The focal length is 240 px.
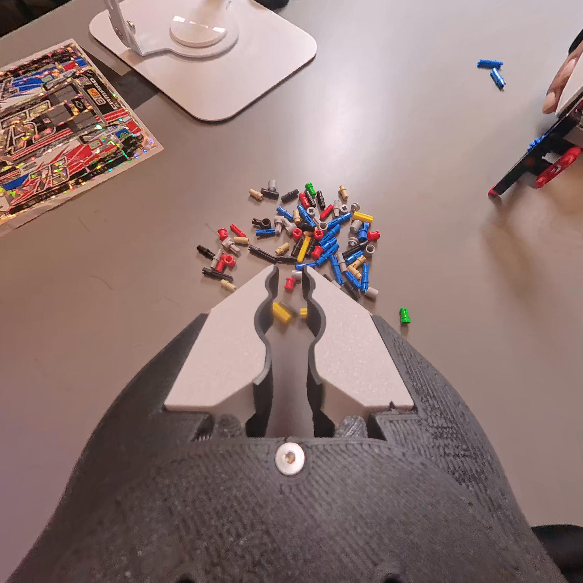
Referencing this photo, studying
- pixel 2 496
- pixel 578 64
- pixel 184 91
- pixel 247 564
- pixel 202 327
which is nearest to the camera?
pixel 247 564

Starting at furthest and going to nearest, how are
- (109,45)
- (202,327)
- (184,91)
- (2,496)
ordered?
(109,45), (184,91), (2,496), (202,327)

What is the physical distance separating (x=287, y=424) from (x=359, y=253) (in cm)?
13.4

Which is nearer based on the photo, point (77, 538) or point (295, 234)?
point (77, 538)

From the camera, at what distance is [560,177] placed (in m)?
0.221

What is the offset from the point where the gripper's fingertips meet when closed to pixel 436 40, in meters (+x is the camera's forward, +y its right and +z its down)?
(0.124, 0.164, -0.269)

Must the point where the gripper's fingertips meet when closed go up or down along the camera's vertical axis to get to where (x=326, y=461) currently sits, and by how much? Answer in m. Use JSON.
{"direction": "down", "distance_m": 0.049}

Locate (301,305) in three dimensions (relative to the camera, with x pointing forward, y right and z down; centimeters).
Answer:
(18.6, 0.8, 1.0)

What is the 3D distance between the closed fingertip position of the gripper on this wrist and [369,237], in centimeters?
8.2

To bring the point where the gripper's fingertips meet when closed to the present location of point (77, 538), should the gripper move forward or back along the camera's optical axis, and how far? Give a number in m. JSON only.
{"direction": "back", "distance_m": 0.111}

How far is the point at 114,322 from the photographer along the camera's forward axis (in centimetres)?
18.1

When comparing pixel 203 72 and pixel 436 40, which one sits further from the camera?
pixel 436 40

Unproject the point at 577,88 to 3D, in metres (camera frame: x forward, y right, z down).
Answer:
(0.179, 0.209, -0.148)

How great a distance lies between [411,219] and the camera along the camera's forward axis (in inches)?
8.18

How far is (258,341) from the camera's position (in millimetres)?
83

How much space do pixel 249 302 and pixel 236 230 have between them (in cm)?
11.6

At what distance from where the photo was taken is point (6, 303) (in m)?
0.185

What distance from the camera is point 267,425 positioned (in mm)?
161

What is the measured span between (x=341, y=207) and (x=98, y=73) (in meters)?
0.299

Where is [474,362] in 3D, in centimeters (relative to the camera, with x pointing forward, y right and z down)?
(17.3, 12.9, 5.0)

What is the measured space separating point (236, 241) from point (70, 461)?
181mm

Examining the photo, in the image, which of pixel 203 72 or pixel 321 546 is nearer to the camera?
pixel 321 546

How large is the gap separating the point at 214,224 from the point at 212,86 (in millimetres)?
159

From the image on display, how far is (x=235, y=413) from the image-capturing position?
0.220ft

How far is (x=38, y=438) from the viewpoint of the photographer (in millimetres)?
158

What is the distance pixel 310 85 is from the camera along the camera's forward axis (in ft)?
0.840

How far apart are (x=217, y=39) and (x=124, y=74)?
0.105 meters
